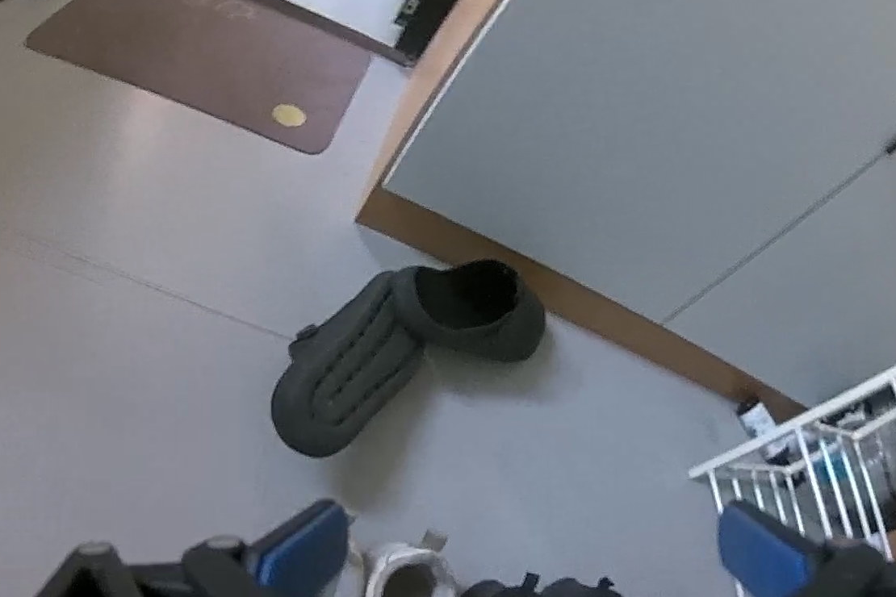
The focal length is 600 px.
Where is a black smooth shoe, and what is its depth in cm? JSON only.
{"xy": [476, 308], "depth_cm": 75.6}
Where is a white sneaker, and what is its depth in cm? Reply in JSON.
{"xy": [408, 588], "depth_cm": 55.5}
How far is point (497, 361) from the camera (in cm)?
84.3
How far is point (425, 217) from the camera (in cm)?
79.3
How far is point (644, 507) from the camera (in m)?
0.87
